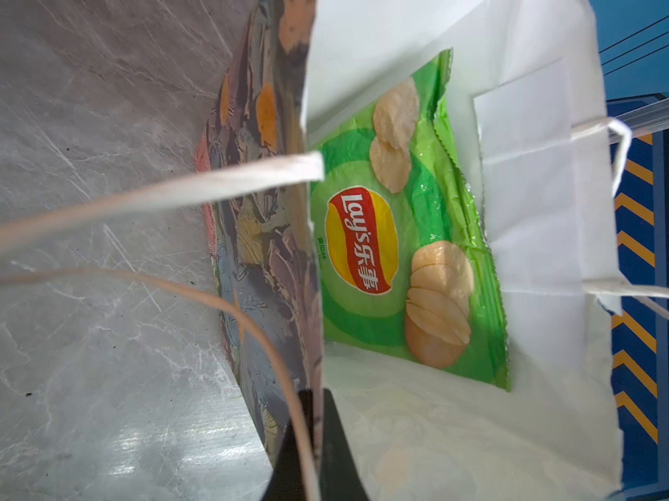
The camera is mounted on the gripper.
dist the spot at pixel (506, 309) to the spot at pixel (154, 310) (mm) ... 299
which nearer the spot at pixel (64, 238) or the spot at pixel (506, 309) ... spot at pixel (506, 309)
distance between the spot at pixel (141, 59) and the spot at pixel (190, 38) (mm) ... 57
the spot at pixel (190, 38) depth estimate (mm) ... 295
